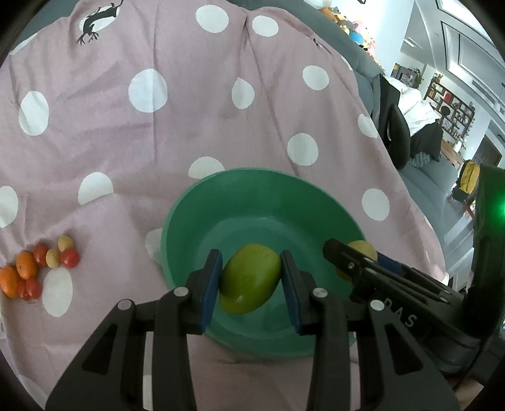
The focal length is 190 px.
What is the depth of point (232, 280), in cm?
10.0
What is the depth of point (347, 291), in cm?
18.2
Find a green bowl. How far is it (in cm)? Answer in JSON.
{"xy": [220, 202], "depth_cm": 23.6}
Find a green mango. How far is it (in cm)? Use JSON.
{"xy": [249, 278], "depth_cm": 9.8}
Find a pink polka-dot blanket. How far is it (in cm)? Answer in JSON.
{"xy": [189, 110], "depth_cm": 29.8}
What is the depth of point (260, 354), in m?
0.101
